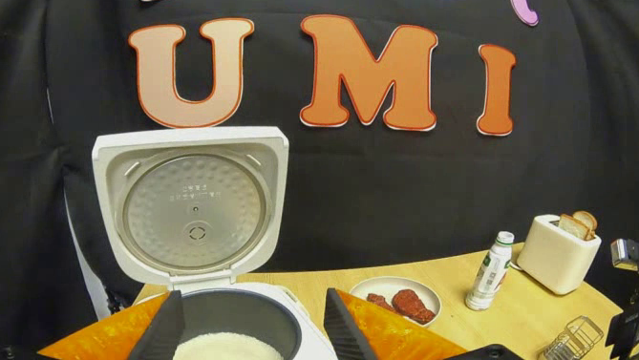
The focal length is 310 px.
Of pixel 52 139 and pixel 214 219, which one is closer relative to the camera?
pixel 214 219

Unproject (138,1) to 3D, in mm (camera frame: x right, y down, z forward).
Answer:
(-455, -559, 586)

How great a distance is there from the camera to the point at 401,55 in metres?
0.690

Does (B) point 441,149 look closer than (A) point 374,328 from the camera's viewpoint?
No

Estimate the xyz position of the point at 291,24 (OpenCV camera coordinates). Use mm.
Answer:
(-48, -424, 649)

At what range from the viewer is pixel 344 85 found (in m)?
0.699

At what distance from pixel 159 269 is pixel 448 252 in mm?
794

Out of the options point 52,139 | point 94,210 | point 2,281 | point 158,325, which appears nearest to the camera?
point 158,325

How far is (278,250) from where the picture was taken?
0.800 m

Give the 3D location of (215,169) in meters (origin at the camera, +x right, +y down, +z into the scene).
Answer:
(-0.126, -0.014, 0.355)

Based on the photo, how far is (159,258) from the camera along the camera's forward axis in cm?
37.9

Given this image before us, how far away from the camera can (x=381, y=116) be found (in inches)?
28.75

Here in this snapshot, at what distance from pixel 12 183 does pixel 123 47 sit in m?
0.520

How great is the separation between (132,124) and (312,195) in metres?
0.539

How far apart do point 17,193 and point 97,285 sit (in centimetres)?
53.5

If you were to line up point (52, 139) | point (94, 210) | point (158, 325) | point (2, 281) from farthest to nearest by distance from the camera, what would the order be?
point (94, 210) > point (52, 139) > point (2, 281) > point (158, 325)

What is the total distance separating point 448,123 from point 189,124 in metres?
0.667

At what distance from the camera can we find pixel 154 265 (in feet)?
1.232

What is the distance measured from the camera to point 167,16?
0.612 m

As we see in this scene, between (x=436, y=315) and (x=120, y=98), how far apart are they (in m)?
0.974

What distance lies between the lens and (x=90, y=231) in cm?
76.1

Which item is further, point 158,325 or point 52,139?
point 52,139

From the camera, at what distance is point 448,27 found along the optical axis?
68.2 cm
